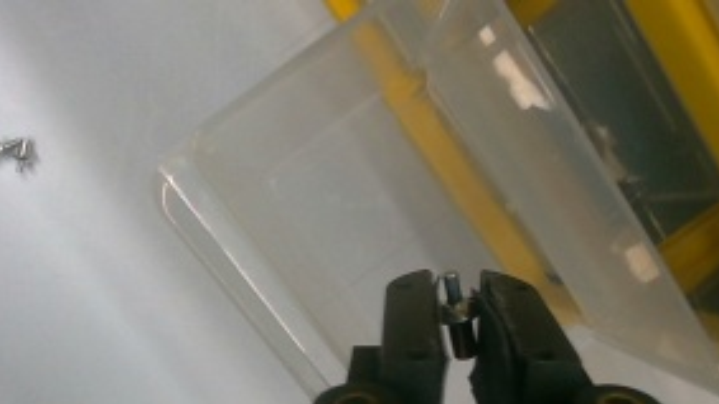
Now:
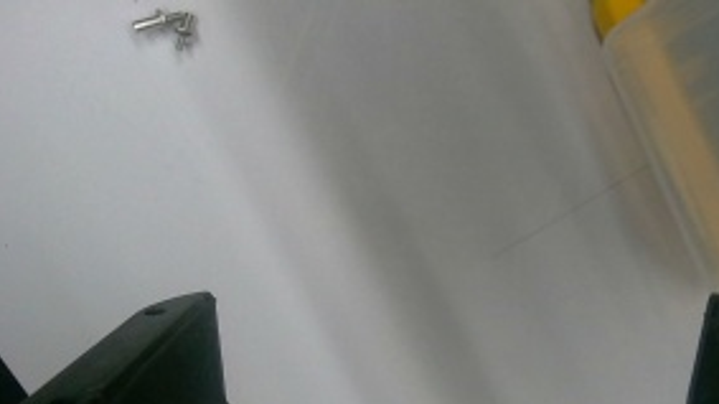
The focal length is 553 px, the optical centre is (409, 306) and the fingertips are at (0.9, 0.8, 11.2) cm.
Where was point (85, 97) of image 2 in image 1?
out of view
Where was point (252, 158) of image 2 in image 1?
[99, 251]
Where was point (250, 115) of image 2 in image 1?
[91, 215]
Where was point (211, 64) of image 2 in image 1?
[53, 178]
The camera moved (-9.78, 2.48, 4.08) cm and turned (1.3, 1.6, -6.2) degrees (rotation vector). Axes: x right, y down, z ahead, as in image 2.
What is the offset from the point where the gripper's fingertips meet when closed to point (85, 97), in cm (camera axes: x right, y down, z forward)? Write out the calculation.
Match in image 1: out of view, so can't triangulate
Depth by eye ≈ 22.9 cm
Right of the camera ≈ -13.6 cm
Down from the camera ≈ -8.7 cm
Offset = (right, down, depth) - fingertips = (-13.6, -8.7, 22.9) - (0.9, 0.8, 11.2) = (-14.5, -9.5, 11.7) cm
Between the fingers? no
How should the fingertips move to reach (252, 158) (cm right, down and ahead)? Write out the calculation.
Match in image 1: (99, 251)
Lens distortion: small
Without the rotation = (99, 251) rotated by (-1.3, -1.6, 6.2) degrees = (87, 228)
Disparity in x = 87 - 252 = -165 px
Pixels from centre = 87 - 409 = -322 px
Depth = (focal length * move right - pixels from centre * move ahead) / disparity = (553 * (-9.78) - (-322) * 4.08) / (-165) = (-5408.34 - (-1313.76)) / (-165) = -4094.58 / (-165) = 24.8 cm
Right of the camera = (x - centre x) * depth / focal length = (252 - 409) * 24.8 / 553 = -7.0 cm
Down from the camera = (y - centre y) * depth / focal length = (158 - 306) * 24.8 / 553 = -6.6 cm
Offset = (right, down, depth) - fingertips = (-7.0, -6.6, 24.8) - (0.9, 0.8, 11.2) = (-7.9, -7.4, 13.6) cm
Between the fingers? no
